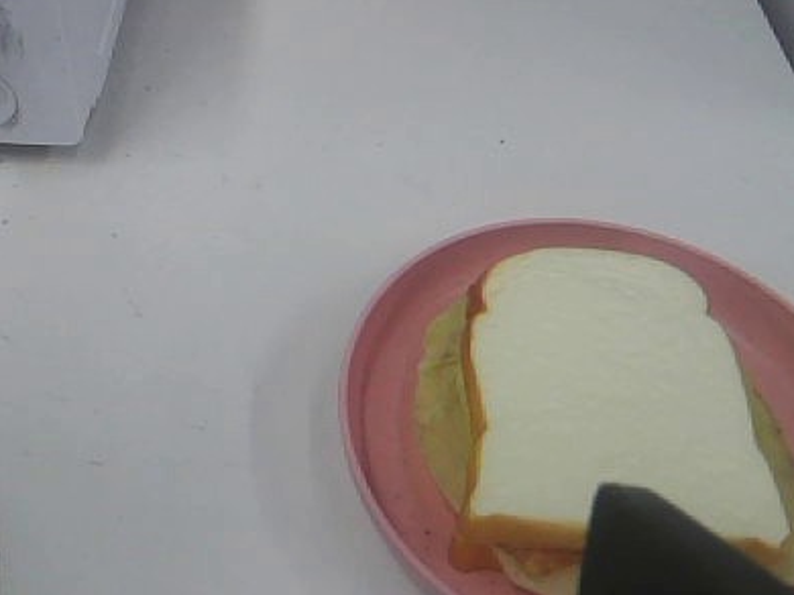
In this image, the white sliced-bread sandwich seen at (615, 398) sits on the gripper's right.
